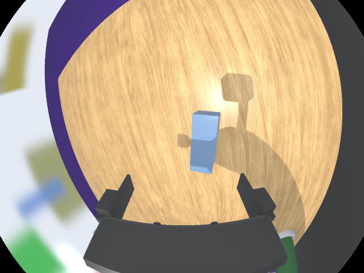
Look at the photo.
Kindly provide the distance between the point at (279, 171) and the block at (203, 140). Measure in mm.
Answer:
About 186 millimeters apart.
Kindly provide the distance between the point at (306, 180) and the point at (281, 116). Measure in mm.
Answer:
About 178 millimeters apart.
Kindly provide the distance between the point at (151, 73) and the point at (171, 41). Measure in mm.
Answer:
About 80 millimeters apart.
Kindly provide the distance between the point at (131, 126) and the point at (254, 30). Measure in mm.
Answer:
About 342 millimeters apart.
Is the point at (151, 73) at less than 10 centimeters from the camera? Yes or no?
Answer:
No.
